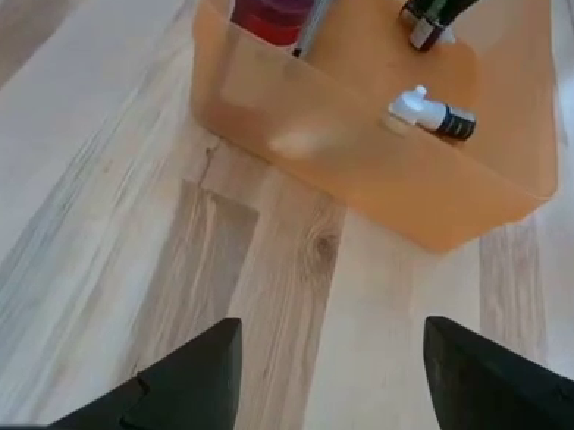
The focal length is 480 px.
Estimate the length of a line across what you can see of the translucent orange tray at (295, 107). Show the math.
True span ≈ 18.7 cm
Opposite edges: (198, 120), (554, 120)
Apparent span = 554 - 198 = 356 px
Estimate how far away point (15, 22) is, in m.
0.236
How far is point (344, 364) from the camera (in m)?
0.213
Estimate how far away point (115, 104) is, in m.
0.235
